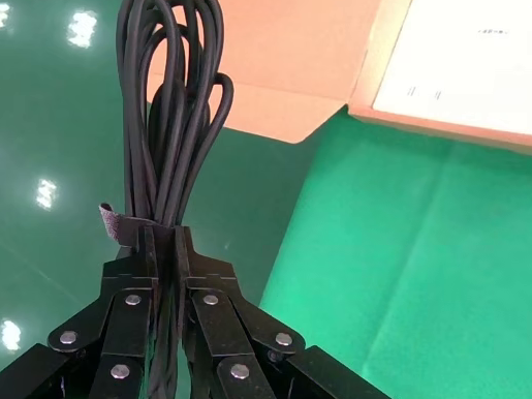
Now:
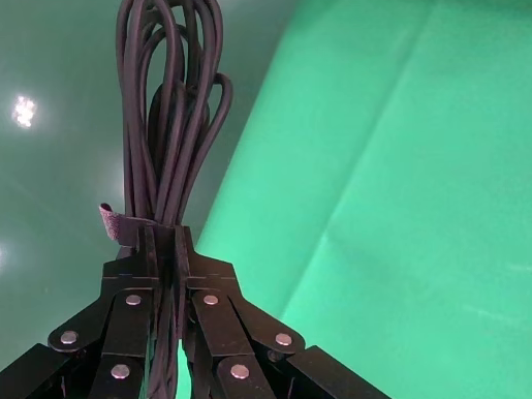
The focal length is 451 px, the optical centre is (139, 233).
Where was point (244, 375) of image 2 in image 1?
on the gripper
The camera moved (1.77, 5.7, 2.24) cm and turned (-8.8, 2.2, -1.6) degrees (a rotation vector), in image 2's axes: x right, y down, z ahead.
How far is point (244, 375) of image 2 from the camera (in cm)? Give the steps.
In image 1: it moves with the camera, so can't triangulate
Depth by eye ≈ 9.3 cm
